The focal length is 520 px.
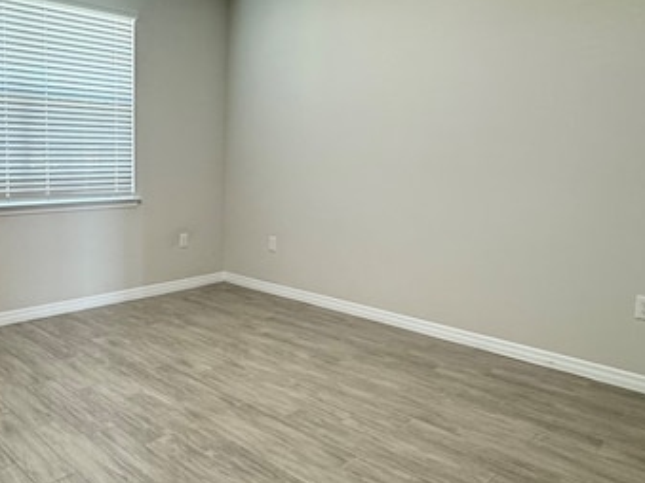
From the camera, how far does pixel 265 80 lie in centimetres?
415

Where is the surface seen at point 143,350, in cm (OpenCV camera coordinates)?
(-105, 63, 292)

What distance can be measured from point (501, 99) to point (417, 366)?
1.58 meters

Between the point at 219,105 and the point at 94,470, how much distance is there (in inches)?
129

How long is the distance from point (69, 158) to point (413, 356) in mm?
2614

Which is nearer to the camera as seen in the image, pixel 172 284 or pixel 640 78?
pixel 640 78

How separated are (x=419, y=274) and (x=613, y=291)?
1029 millimetres

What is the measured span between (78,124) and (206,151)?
1183 millimetres

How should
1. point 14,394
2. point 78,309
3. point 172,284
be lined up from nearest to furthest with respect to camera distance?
point 14,394 → point 78,309 → point 172,284

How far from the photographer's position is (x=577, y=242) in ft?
9.93

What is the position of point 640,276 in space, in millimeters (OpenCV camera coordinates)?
(1513, 154, 2901)

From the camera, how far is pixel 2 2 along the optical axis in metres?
2.86

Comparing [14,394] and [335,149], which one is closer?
[14,394]

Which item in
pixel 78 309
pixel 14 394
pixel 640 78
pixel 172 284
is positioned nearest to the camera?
pixel 14 394

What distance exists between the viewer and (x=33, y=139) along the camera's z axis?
3164mm

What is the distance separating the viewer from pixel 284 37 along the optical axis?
3.98 metres

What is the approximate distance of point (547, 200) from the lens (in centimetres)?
308

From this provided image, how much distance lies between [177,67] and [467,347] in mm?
2930

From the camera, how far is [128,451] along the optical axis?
1939mm

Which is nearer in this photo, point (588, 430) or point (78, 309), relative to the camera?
point (588, 430)

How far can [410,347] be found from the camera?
10.9 ft

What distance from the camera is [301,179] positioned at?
405 centimetres

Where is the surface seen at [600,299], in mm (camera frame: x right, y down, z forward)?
(1381, 281, 3009)
